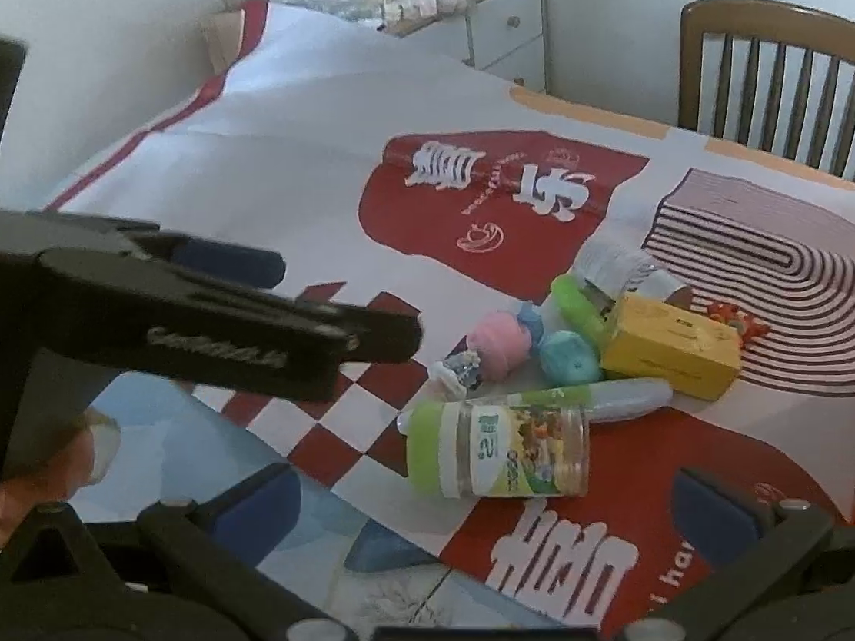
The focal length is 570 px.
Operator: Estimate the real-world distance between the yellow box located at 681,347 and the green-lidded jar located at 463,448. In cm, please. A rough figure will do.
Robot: around 12cm
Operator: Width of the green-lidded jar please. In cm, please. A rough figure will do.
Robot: around 4cm
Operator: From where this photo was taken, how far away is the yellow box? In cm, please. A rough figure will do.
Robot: around 28cm
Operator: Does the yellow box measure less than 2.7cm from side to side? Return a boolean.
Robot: false
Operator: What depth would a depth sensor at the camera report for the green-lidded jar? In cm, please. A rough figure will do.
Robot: around 25cm
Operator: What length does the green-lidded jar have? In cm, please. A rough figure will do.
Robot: around 8cm
